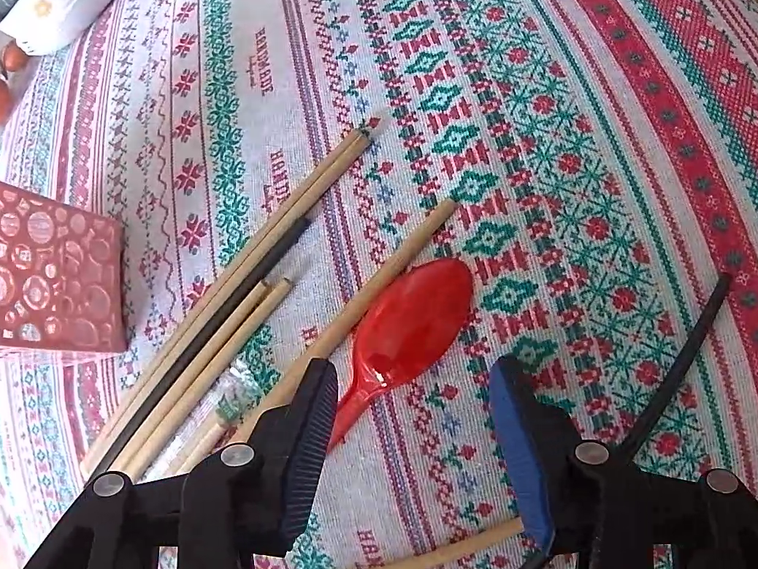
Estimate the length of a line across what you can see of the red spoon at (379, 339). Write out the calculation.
Real span ≈ 2.4 cm
Endpoints: (360, 319), (416, 378)
Span in the image = √((416 − 360)² + (378 − 319)²) = 81 px
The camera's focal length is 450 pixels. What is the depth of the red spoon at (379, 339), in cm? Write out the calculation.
Distance from the camera = focal length × real span / span in the image = 450 × 2.4 / 81 = 13.3 cm
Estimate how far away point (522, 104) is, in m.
0.14
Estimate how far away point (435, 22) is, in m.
0.15
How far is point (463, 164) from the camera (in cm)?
13.9
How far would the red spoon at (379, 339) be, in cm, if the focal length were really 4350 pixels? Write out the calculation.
Distance from the camera = focal length × real span / span in the image = 4350 × 2.4 / 81 = 128.9 cm
